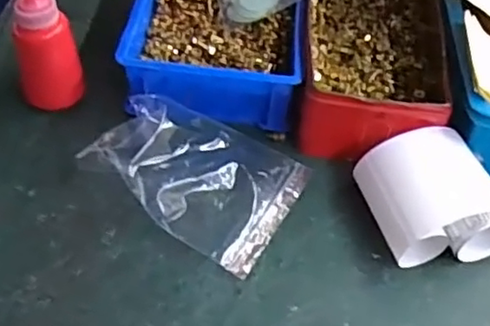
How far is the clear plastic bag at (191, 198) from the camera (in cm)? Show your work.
Endpoints: (104, 132), (271, 238)
True size ~ 15.0 cm
Size in pixels = sqrt((271 - 104)**2 + (238 - 132)**2) = 198 px
Focal length ~ 630 px
Distance = focal length * true size / size in pixels = 630 * 15.0 / 198 = 47.7 cm
